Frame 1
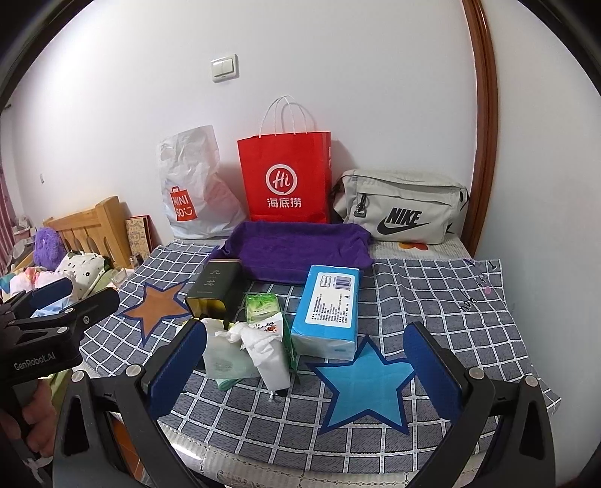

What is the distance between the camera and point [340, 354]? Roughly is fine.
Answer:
0.31 metres
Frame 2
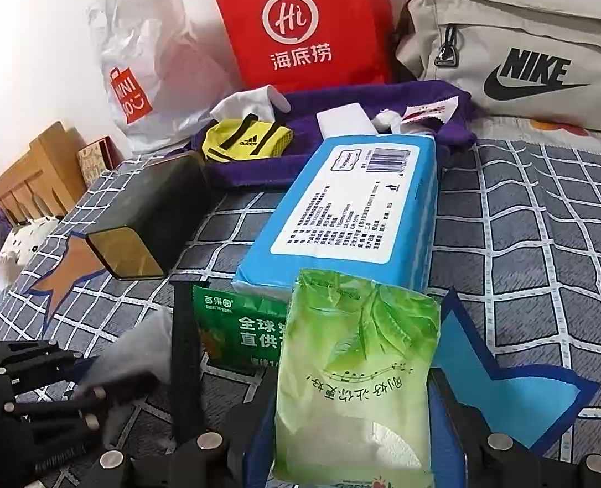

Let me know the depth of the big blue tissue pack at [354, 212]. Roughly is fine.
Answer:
0.18 metres
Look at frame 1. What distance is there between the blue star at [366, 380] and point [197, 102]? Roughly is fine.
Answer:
0.87 metres
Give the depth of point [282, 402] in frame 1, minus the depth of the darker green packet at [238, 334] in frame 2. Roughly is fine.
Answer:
0.08 metres
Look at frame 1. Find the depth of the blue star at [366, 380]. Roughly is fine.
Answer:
0.28 metres
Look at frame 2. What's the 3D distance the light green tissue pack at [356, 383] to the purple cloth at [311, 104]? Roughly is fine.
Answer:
0.45 metres
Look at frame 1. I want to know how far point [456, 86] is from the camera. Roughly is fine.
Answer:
0.44 metres
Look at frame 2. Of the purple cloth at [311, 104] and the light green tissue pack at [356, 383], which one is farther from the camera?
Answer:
the purple cloth
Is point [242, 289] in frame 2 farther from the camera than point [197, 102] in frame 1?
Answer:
no
